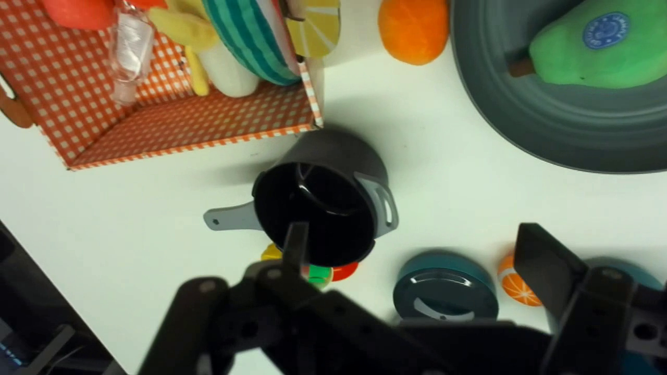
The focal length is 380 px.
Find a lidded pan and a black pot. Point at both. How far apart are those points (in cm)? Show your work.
Lidded pan: pixel (445, 288), depth ≈ 41.1 cm
Black pot: pixel (318, 209), depth ≈ 41.9 cm
Offset in the image plane ≈ 16.2 cm
Depth offset = 41.9 − 41.1 = 0.8 cm
Straight-line distance = √(offset in the image plane² + depth offset²) = √(16.2² + 0.8²) = 16.2 cm
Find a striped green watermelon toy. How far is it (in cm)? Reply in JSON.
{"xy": [250, 38], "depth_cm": 25.8}
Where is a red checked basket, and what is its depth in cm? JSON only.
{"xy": [197, 121], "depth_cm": 33.5}
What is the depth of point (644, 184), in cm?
33.5
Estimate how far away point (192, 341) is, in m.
0.088
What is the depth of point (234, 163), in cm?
43.1
